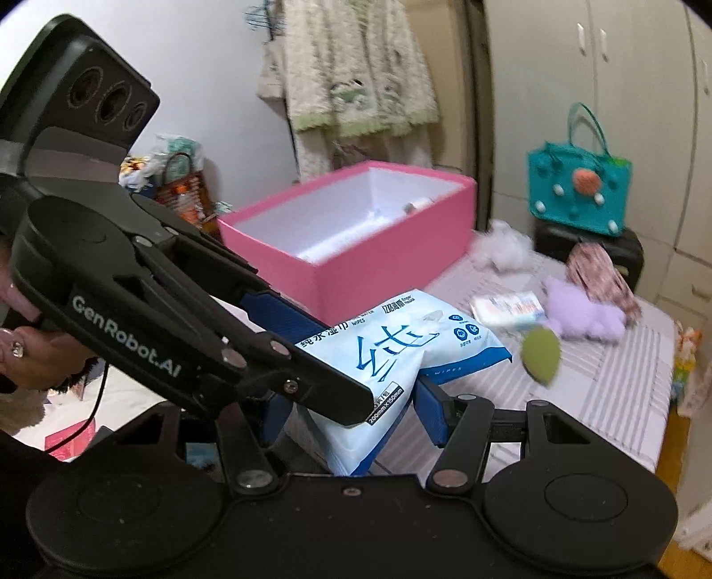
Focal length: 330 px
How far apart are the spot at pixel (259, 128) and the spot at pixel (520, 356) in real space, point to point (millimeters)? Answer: Estimated: 1492 millimetres.
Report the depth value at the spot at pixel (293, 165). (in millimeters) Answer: Roughly 1539 millimetres from the viewpoint.
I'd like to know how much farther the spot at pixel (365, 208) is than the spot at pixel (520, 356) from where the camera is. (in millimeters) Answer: Estimated 261 millimetres.
